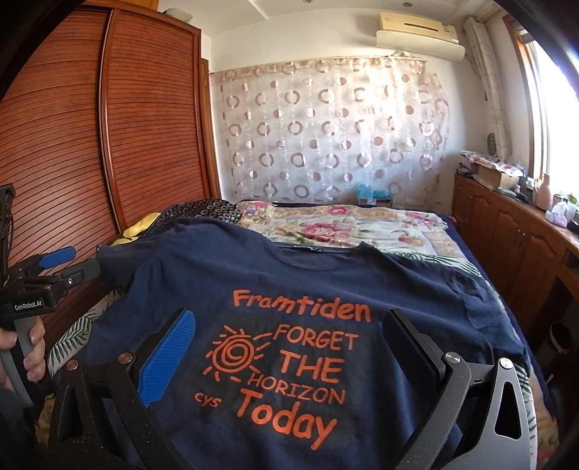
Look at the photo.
> What depth would a depth sensor at the camera report for the floral quilt at column 344, row 228? Give it in feet.
3.8ft
> How far is point column 245, row 74 from me, looking through this camera? Give it in feet.
5.4ft
> Estimate, in the real 3D scene, the distance from the floral quilt at column 344, row 228 to point column 203, row 89. Give it in feet.
3.9ft
> Find which of point column 336, row 214 and point column 334, row 146 lies farther from the camera.
point column 334, row 146
> From this vantage point, how far off is point column 326, row 77? Give it in feet.
5.0ft
> Checking: how far is point column 327, row 77 from my camera right now? Give it in feet.
5.0ft
> Kindly provide the distance between point column 336, row 214 and point column 326, row 77. Give it in feet.
4.2ft
